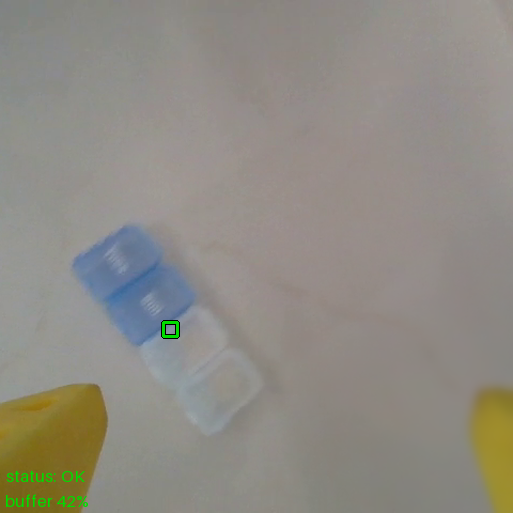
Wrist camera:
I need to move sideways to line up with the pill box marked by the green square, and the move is 6.6 centimeters to the left.
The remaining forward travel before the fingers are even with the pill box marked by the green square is 12.5 centimeters.
